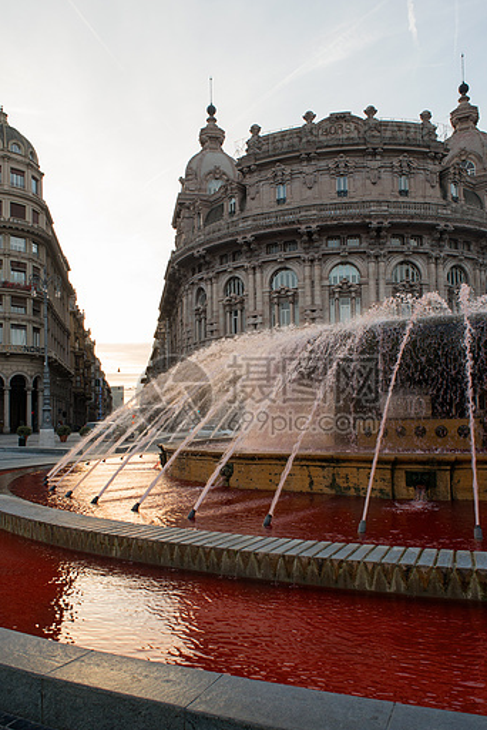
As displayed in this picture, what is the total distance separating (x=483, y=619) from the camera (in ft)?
11.5

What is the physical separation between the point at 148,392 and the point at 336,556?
5332 cm

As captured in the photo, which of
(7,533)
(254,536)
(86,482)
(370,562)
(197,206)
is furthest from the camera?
(197,206)

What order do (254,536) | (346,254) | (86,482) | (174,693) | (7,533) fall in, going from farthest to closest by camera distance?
(346,254) → (86,482) → (7,533) → (254,536) → (174,693)

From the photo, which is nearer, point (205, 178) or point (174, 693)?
point (174, 693)

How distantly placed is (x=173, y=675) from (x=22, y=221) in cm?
5175

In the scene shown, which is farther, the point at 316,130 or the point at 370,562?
the point at 316,130

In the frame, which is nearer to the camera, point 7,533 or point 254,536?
point 254,536

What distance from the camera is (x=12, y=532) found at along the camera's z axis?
21.7 feet

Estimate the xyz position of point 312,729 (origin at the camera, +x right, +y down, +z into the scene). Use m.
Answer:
(0.27, 1.43, 2.10)

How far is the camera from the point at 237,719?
2.18m

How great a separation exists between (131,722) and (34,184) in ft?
183

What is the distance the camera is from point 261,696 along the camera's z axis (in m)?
2.34

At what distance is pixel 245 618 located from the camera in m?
3.69

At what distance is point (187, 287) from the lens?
52.4m

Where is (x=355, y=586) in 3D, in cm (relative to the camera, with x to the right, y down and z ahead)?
(84, 166, 407)

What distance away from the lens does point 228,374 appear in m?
15.6

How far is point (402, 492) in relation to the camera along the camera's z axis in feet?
24.9

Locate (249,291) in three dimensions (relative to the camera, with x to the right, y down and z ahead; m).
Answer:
(0.55, -5.92, 45.48)

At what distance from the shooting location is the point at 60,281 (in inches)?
2439

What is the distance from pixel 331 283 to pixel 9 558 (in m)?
40.5

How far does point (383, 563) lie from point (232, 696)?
1953 mm

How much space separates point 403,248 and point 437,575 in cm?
4239
